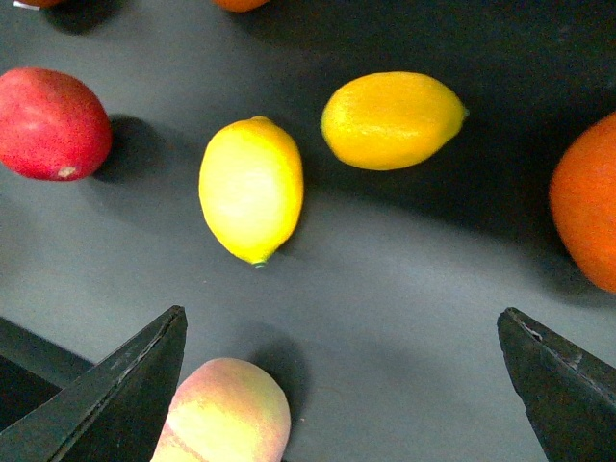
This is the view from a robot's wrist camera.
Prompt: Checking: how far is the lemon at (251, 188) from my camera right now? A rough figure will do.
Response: Approximately 22 centimetres

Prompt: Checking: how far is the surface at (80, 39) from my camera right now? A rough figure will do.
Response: Approximately 34 centimetres

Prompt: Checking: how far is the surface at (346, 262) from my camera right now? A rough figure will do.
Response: Approximately 26 centimetres

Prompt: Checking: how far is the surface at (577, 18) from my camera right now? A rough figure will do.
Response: Approximately 25 centimetres

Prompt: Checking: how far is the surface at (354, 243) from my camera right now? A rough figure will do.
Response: Approximately 26 centimetres

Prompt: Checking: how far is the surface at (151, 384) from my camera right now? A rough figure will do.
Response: Approximately 8 centimetres

